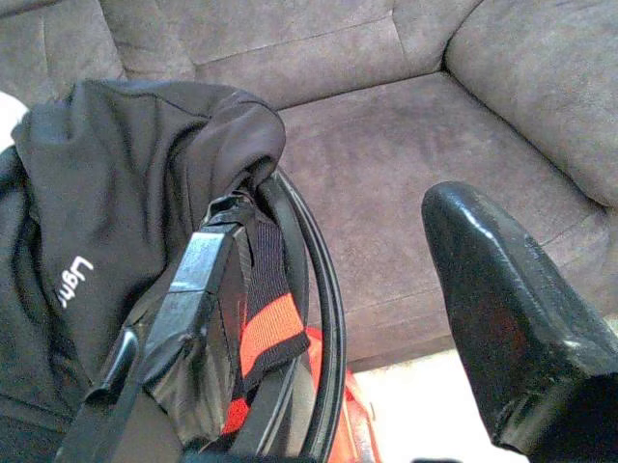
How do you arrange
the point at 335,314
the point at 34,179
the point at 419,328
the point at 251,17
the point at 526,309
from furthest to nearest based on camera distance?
the point at 251,17
the point at 419,328
the point at 34,179
the point at 335,314
the point at 526,309

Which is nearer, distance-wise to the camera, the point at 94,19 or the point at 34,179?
the point at 34,179

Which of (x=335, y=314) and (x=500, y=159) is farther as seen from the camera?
(x=500, y=159)

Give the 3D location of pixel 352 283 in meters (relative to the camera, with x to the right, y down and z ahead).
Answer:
(0.060, 0.078, 0.540)

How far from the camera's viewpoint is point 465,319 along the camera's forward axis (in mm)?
79

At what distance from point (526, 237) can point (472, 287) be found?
0.044 feet

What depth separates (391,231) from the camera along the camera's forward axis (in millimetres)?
557

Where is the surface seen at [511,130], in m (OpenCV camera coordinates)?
(0.330, -0.156, 0.637)

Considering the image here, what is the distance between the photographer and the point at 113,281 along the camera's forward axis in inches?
8.23

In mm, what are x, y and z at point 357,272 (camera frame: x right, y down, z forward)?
(67, 64, 543)

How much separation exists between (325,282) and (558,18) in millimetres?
686

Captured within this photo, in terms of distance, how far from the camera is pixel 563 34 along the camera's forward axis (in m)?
0.596

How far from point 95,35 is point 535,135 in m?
0.836

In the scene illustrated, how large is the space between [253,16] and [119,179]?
0.635 m

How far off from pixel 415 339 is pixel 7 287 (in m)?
0.546

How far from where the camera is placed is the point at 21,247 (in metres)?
0.201

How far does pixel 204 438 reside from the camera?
67 mm

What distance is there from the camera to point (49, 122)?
0.259 meters

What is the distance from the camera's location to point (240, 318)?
8.1 centimetres

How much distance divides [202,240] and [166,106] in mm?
214

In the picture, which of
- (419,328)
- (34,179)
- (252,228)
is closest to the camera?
(252,228)

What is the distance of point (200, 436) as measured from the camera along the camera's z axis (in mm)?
66

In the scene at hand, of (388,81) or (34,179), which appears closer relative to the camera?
(34,179)
